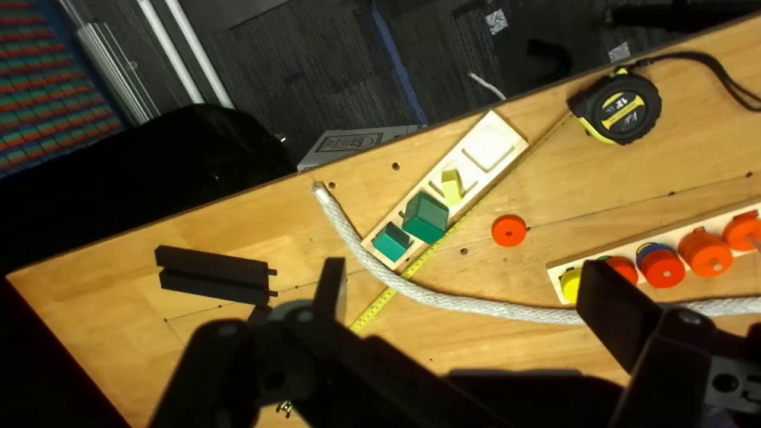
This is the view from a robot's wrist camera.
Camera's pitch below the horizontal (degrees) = 61
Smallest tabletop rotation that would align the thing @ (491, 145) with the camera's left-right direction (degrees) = 50
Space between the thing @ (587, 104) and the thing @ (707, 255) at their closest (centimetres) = 13
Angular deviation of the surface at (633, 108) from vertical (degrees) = 86
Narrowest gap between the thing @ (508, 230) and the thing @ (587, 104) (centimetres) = 12
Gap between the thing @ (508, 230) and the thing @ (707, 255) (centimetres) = 15
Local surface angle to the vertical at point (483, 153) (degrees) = 83
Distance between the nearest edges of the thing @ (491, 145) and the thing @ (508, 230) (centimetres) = 3
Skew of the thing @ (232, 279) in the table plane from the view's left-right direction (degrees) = 4
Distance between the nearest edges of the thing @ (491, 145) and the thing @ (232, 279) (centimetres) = 14
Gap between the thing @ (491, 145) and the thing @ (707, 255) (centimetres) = 19
